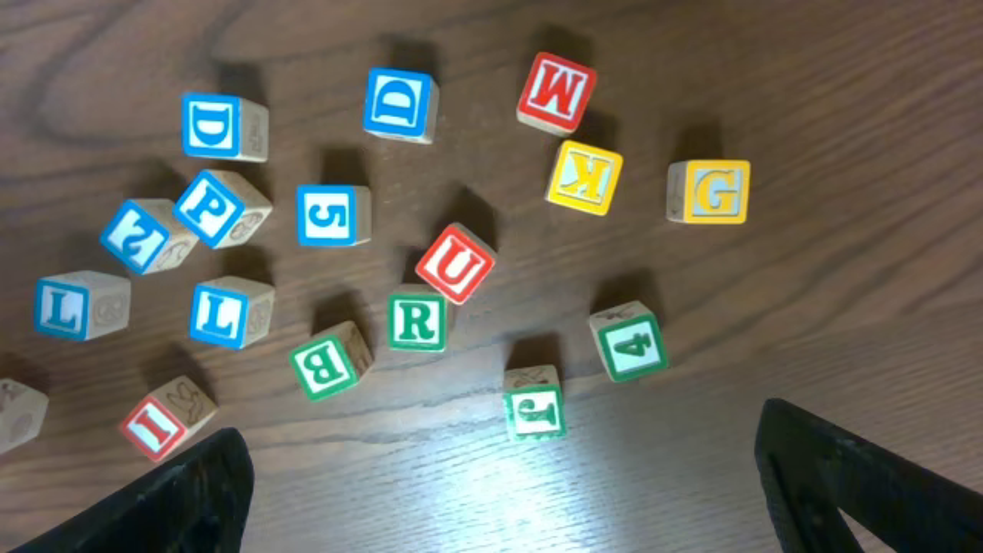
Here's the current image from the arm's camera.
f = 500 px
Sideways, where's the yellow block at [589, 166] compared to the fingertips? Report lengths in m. My estimate is 0.048 m to the right.
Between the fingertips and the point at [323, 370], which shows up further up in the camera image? The point at [323, 370] is further up in the camera image.
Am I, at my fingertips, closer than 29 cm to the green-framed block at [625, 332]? yes
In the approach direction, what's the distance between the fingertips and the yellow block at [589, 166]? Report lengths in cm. Something like 16.8 cm.
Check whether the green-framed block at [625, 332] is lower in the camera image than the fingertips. No.
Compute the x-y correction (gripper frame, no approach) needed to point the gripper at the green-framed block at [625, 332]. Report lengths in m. Go 0.069 m to the right and 0.060 m down.
